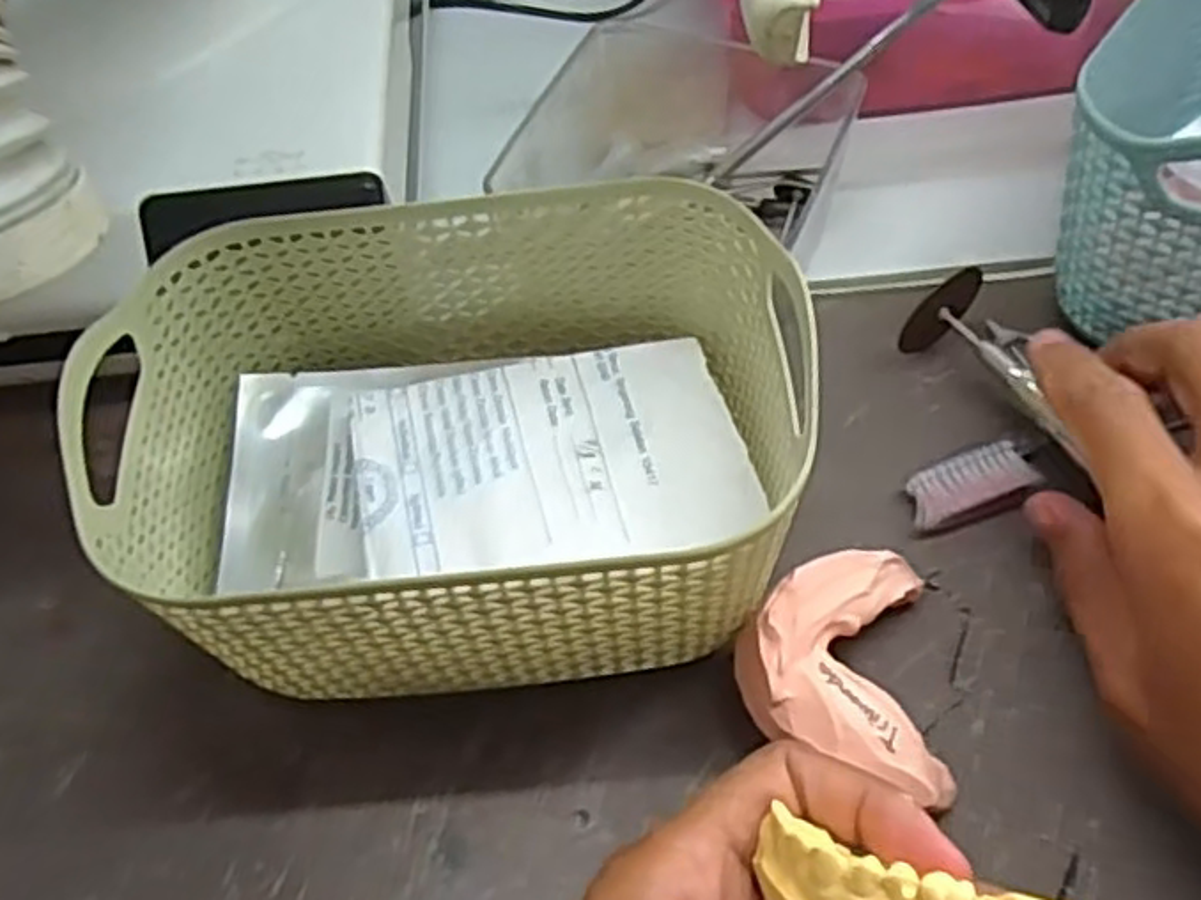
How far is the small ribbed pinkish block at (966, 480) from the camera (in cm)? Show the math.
Edges: (912, 506), (1030, 451)
Actual size: about 3.8 cm
Apparent size = sqrt((1030 - 912)^2 + (506 - 451)^2) = 130 px
Focal length: about 1050 px
Distance = focal length * actual size / apparent size = 1050 * 3.8 / 130 = 30.7 cm
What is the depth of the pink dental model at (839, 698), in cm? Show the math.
Edges: (890, 550), (890, 784)
Actual size: about 6.1 cm
Apparent size = 784 - 550 = 234 px
Distance = focal length * actual size / apparent size = 1050 * 6.1 / 234 = 27.4 cm
